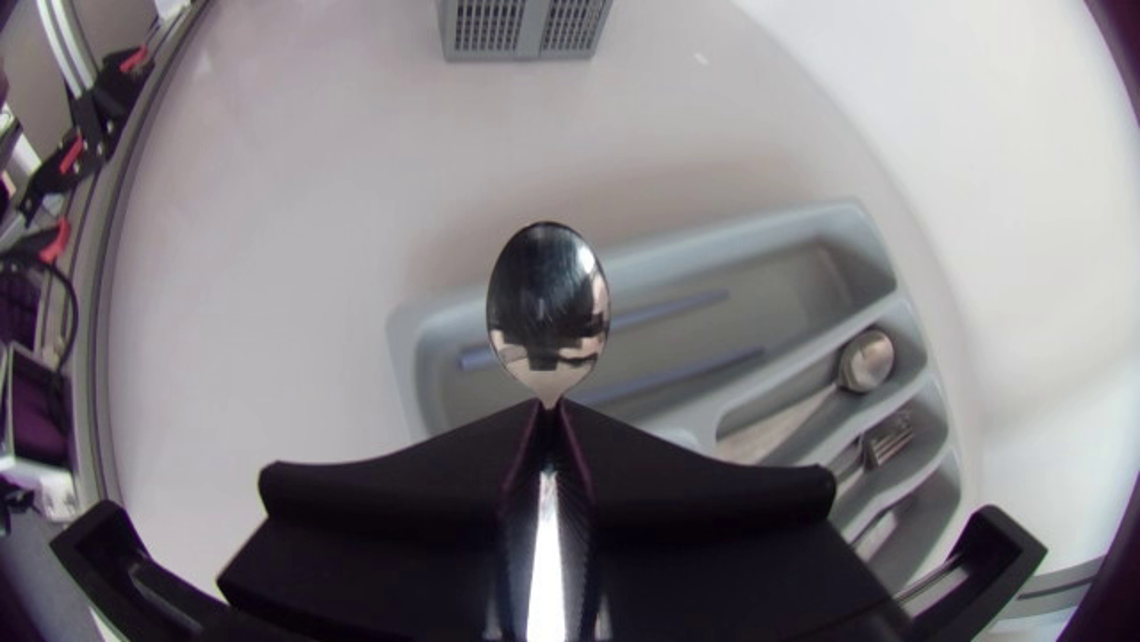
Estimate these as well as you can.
the spoon at (547, 293) width, estimated	37 mm
